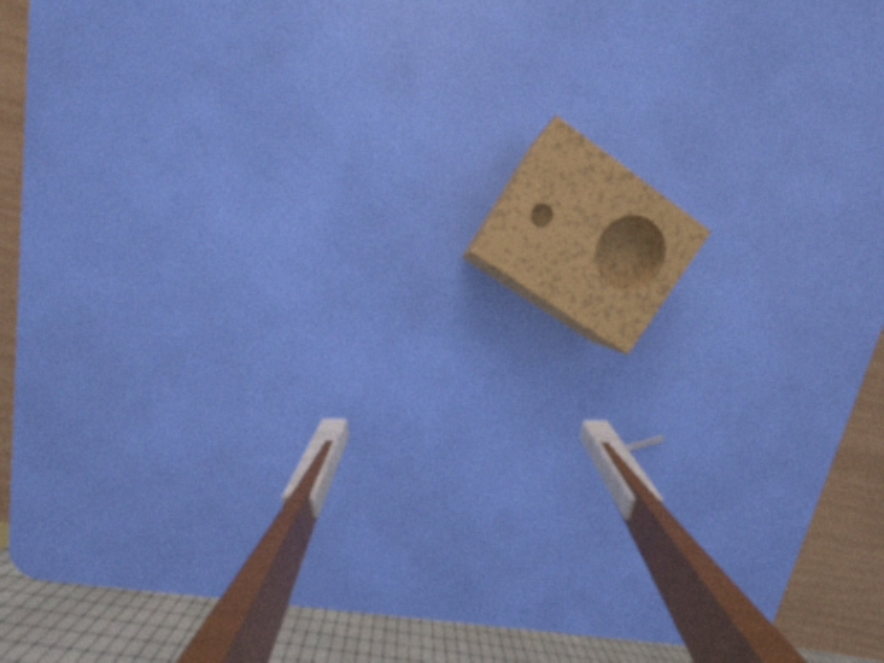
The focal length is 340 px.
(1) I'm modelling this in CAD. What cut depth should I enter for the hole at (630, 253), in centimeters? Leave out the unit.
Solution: 1
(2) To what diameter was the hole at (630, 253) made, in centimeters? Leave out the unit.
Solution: 3
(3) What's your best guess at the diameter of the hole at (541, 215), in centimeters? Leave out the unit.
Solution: 1
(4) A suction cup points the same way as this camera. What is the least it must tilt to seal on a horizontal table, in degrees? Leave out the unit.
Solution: 9
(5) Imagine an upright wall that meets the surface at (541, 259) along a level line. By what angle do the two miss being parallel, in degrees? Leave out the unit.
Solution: 90
